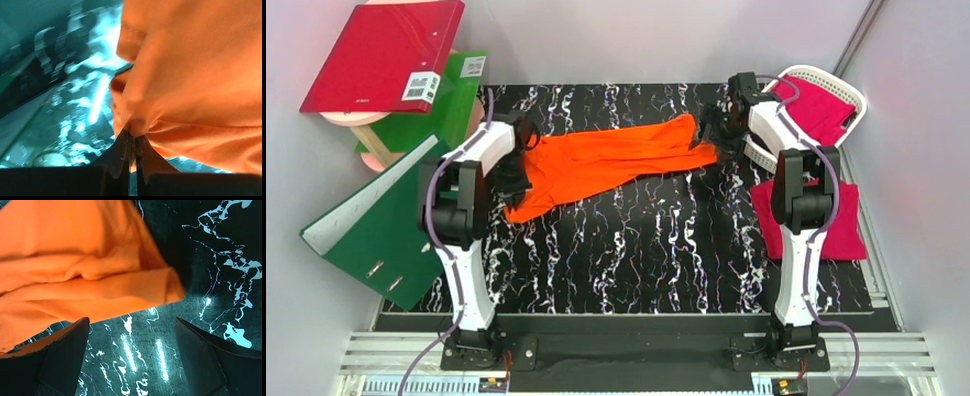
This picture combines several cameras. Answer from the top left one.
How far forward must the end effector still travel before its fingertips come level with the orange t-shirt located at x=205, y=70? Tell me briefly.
10 mm ahead.
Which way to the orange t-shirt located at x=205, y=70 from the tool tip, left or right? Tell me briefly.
Right, that's it.
